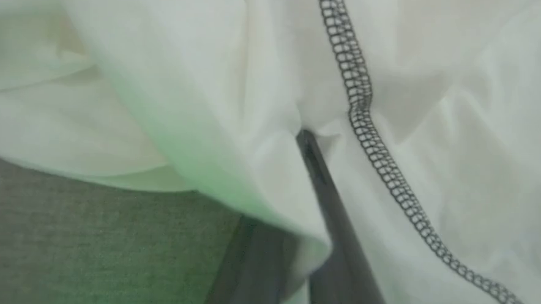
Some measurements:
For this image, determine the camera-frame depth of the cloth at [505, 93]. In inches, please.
4.7
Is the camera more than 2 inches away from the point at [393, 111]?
Yes.
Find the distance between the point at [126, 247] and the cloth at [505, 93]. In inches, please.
6.0
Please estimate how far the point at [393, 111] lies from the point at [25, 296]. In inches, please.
4.8
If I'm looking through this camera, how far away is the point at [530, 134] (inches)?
4.7
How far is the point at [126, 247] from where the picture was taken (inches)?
3.5
